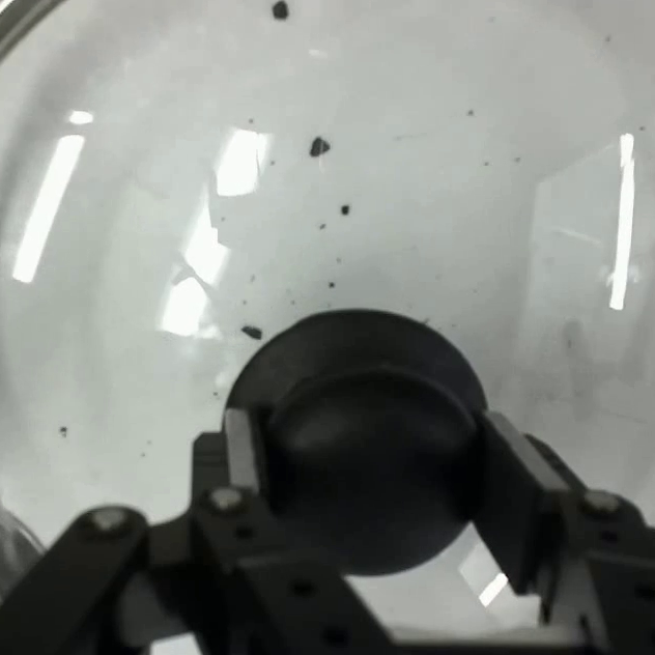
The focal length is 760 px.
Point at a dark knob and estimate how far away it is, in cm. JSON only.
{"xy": [375, 508], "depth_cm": 15.2}
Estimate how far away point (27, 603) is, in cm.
9.9
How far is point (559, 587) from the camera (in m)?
0.125
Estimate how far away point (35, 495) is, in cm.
27.6
